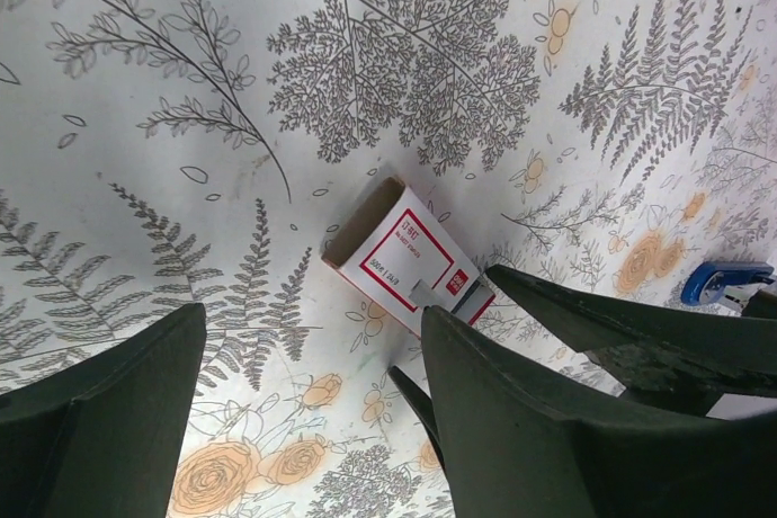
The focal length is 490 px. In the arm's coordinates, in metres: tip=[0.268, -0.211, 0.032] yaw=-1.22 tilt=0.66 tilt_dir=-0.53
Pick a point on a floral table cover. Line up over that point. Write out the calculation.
Floral table cover: pixel (67, 146)
Spot straight below the gripper: (276, 276)
Offset right in the image ≈ -0.056 m
Offset up in the image ≈ 0.054 m
Image right, in the arm's axes = (cos(yaw), sin(yaw)) = (cos(-1.22), sin(-1.22)) = (0.344, -0.939)
Image up, in the arm's axes = (-sin(yaw), cos(yaw)) = (0.939, 0.344)
Move = offset right * image right + offset up * image up = -0.056 * (0.344, -0.939) + 0.054 * (0.939, 0.344) = (0.031, 0.071) m
Goal = tip + move = (0.268, -0.211) + (0.031, 0.071) = (0.299, -0.140) m
Distance to move = sqrt(0.031^2 + 0.071^2) = 0.077 m
Lined up before the move (within 0.02 m)? 0.077 >= 0.02, so no
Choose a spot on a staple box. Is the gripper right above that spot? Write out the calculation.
Staple box: pixel (408, 260)
Spot straight below the gripper: (276, 276)
Offset right in the image ≈ 0.052 m
Offset up in the image ≈ -0.003 m
Image right, in the arm's axes = (cos(yaw), sin(yaw)) = (cos(-1.22), sin(-1.22)) = (0.344, -0.939)
Image up, in the arm's axes = (-sin(yaw), cos(yaw)) = (0.939, 0.344)
Move = offset right * image right + offset up * image up = 0.052 * (0.344, -0.939) + (-0.003) * (0.939, 0.344) = (0.015, -0.050) m
Goal = tip + move = (0.268, -0.211) + (0.015, -0.050) = (0.283, -0.261) m
Distance to move = sqrt(0.015^2 + (-0.050)^2) = 0.052 m
Lined up (within 0.02 m)? 0.052 >= 0.02, so no
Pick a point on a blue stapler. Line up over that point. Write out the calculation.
Blue stapler: pixel (725, 282)
Spot straight below the gripper: (276, 276)
Offset right in the image ≈ 0.385 m
Offset up in the image ≈ -0.108 m
Image right, in the arm's axes = (cos(yaw), sin(yaw)) = (cos(-1.22), sin(-1.22)) = (0.344, -0.939)
Image up, in the arm's axes = (-sin(yaw), cos(yaw)) = (0.939, 0.344)
Move = offset right * image right + offset up * image up = 0.385 * (0.344, -0.939) + (-0.108) * (0.939, 0.344) = (0.031, -0.399) m
Goal = tip + move = (0.268, -0.211) + (0.031, -0.399) = (0.299, -0.610) m
Distance to move = sqrt(0.031^2 + (-0.399)^2) = 0.400 m
Lined up before the move (within 0.02 m)? 0.400 >= 0.02, so no
